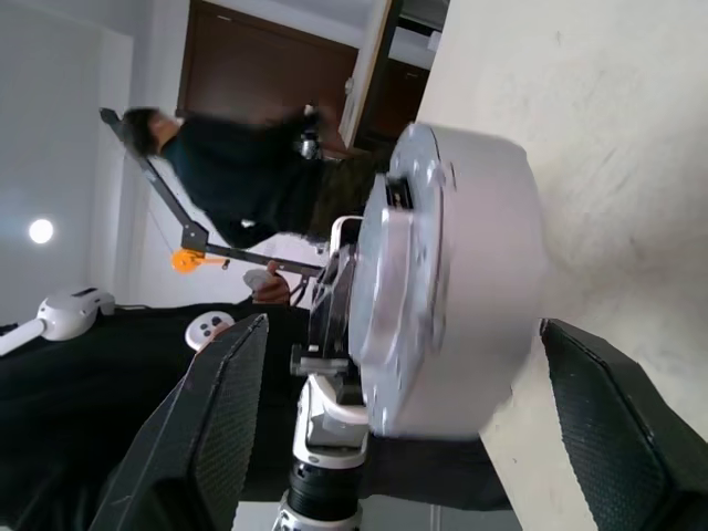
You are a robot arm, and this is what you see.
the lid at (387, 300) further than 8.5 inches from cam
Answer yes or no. No.
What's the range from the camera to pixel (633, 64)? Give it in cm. Approximately 19.7 centimetres.
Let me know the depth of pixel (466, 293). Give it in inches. Approximately 3.1 inches.
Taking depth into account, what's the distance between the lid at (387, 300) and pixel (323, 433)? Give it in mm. Approximately 206 millimetres.
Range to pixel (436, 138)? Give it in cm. Approximately 9.3 centimetres.
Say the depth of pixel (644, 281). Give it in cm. Approximately 17.1 centimetres.
